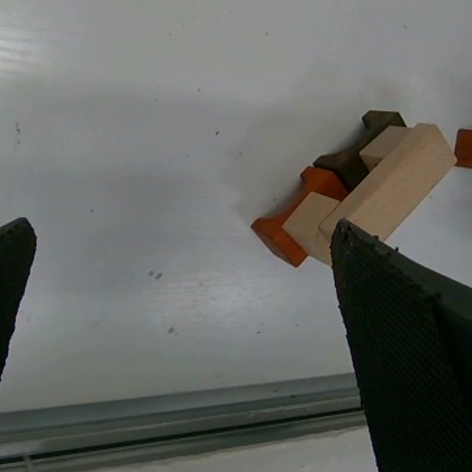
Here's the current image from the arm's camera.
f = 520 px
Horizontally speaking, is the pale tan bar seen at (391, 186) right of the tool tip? Yep.
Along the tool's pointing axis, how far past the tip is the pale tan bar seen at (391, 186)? 9.3 centimetres.
